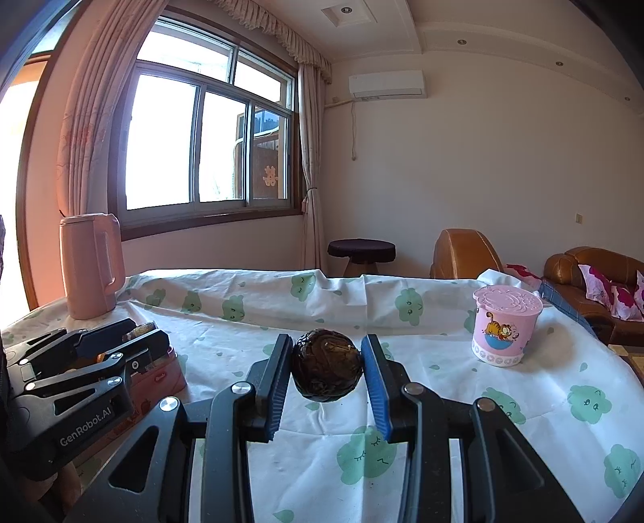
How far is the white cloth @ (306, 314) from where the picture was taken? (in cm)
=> approximately 37.2 cm
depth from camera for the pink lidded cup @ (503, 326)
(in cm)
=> approximately 23.4 cm
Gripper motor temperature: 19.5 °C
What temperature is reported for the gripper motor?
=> 19.5 °C
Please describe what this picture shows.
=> A black gripper holds a dark brown, textured round object above a cloth-covered table in a room with a large window, seating and a wall-mounted air conditioner.
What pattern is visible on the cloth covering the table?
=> The cloth bears a pattern of green, cloud-like shapes with small faces on a white background.
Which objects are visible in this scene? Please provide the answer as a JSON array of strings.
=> ["gripper", "dark brown round object", "pink kettle", "pink cup", "tablecloth", "window", "curtains", "air conditioner", "stool", "brown leather seating", "cushions"]
